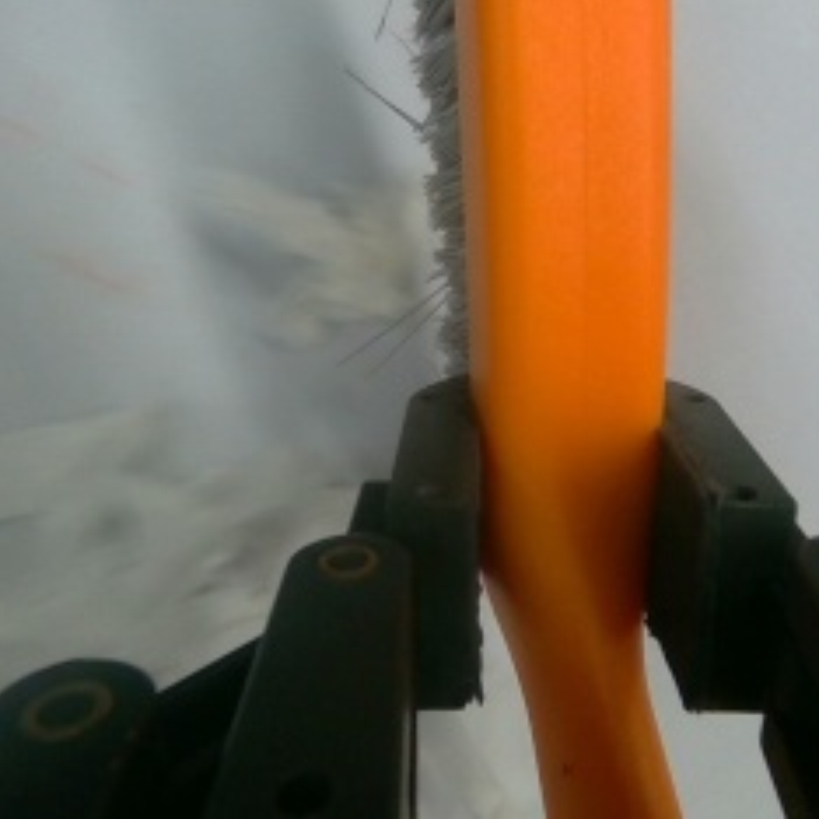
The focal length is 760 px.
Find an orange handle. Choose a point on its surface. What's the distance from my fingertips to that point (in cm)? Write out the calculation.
Where the fingertips would meet: pixel (548, 442), depth ~ 11.2 cm
Orange handle: pixel (565, 40), depth ~ 7.9 cm
Forward = object depth - fingertip depth = 7.9 - 11.2 = -3.3 cm
Right of the fingertips ~ -0.1 cm
Down from the fingertips ~ -4.4 cm
Distance = sqrt(forward**2 + right**2 + down**2) = sqrt((-3.3)**2 + (-0.1)**2 + (-4.4)**2) = 5.5 cm
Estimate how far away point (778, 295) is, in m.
0.212
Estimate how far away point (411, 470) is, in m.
0.082
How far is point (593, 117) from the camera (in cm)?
8.1
